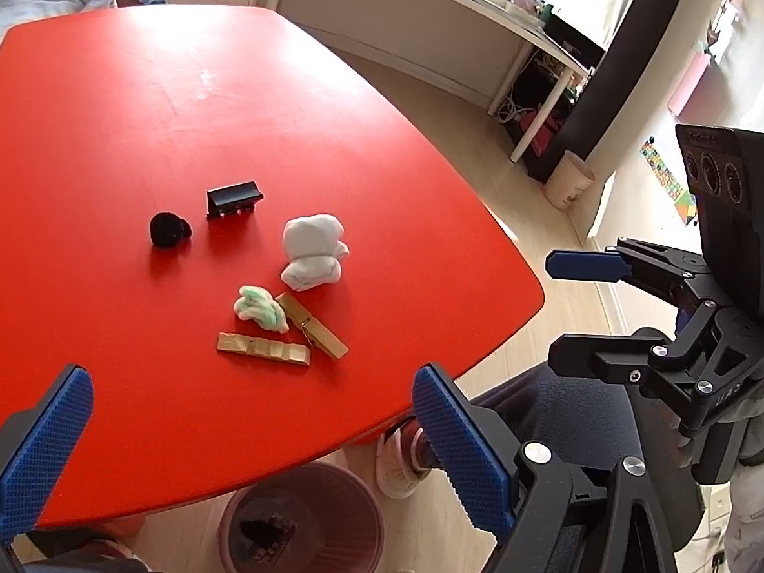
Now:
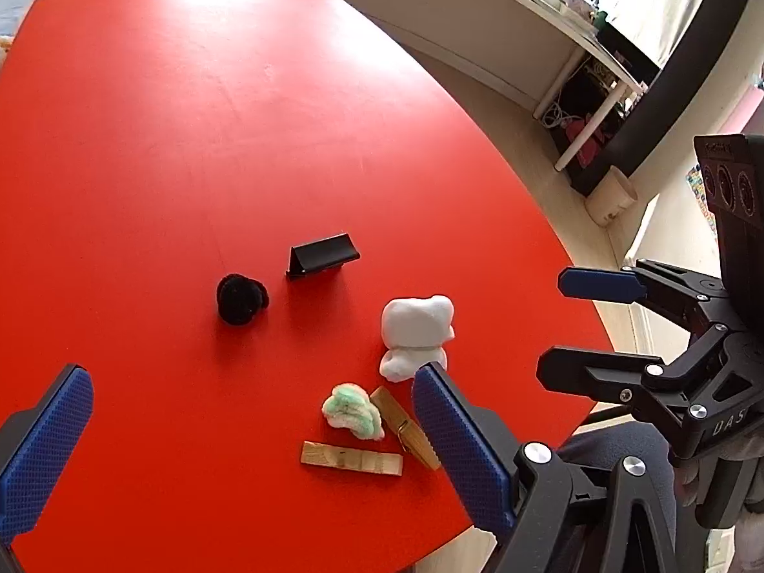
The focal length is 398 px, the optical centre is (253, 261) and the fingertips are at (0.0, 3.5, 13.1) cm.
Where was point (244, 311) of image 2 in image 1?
[169, 236]
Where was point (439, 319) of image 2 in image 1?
[325, 230]
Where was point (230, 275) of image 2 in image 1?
[159, 213]
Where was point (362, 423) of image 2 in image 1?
[264, 314]
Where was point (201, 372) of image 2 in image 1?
[137, 284]
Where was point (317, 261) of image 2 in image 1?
[228, 199]
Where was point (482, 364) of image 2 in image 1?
[387, 285]
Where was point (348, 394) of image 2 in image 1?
[251, 291]
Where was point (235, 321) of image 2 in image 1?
[163, 244]
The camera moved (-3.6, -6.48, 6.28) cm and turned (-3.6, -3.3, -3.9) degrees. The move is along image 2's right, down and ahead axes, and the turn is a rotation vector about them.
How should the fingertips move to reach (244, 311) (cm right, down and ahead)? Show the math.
Match in image 1: (169, 236)
Lens distortion: small
With the camera's turn undone = (169, 236) rotated by (3.6, 3.3, 3.9) degrees = (195, 206)
Shift in y = 206 - 311 = -105 px
Pixels from centre = 206 - 261 = -55 px
Depth = (focal length * move down - pixels from centre * move ahead) / shift = (398 * (-6.48) - (-55) * 6.28) / (-105) = (-2579.04 - (-345.4)) / (-105) = -2233.64 / (-105) = 21.3 cm
Right of the camera = (x - centre x) * depth / focal length = (244 - 253) * 21.3 / 398 = -0.5 cm
Down from the camera = (y - centre y) * depth / focal length = (311 - 261) * 21.3 / 398 = 2.7 cm
Offset = (right, down, depth) - fingertips = (-0.5, 2.7, 21.3) - (0.0, 3.5, 13.1) = (-0.5, -0.8, 8.2) cm
Between the fingers? no
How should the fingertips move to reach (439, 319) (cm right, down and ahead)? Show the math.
Match in image 1: (325, 230)
Lens distortion: large, but it has little effect on this depth
With the camera's turn undone = (325, 230) rotated by (3.6, 3.3, 3.9) degrees = (352, 210)
Shift in y = 210 - 319 = -109 px
Pixels from centre = 210 - 261 = -51 px
Depth = (focal length * move down - pixels from centre * move ahead) / shift = (398 * (-6.48) - (-51) * 6.28) / (-109) = (-2579.04 - (-320.28)) / (-109) = -2258.76 / (-109) = 20.7 cm
Right of the camera ~ 10.6 cm
Down from the camera ~ 3.3 cm
Offset = (right, down, depth) - fingertips = (10.6, 3.3, 20.7) - (0.0, 3.5, 13.1) = (10.6, -0.2, 7.6) cm
Between the fingers? no
